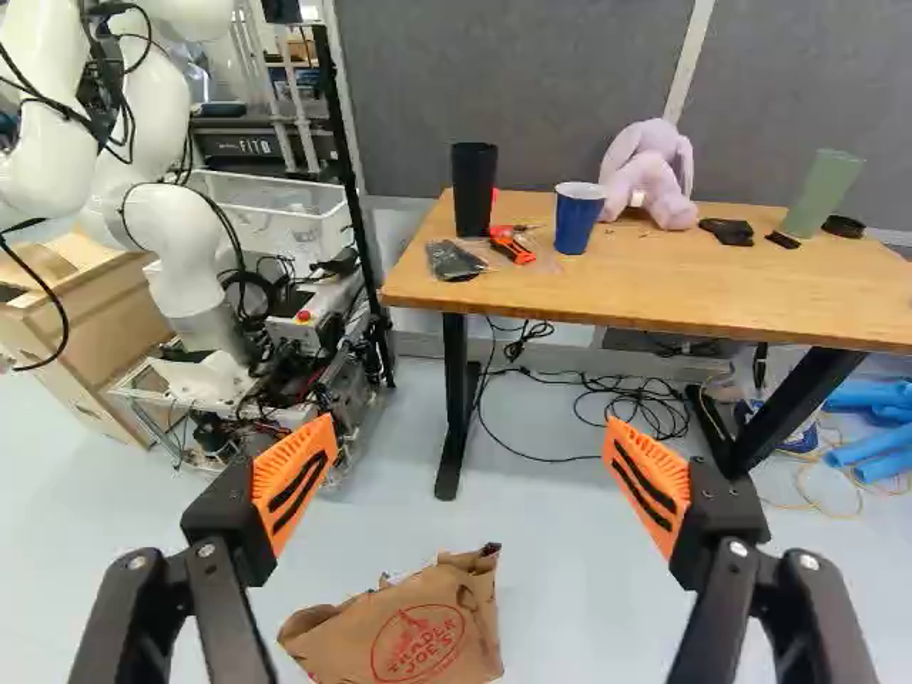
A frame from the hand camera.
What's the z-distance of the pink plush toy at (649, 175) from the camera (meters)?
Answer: 0.722 m.
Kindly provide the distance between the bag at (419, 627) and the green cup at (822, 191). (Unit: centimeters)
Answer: 116.6 cm.
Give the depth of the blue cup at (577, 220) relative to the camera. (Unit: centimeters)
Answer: 61.4 cm.
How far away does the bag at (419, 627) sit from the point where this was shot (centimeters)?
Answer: 61.2 cm.
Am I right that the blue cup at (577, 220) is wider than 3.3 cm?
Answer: Yes.
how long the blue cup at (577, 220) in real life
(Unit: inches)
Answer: 5.2 in.
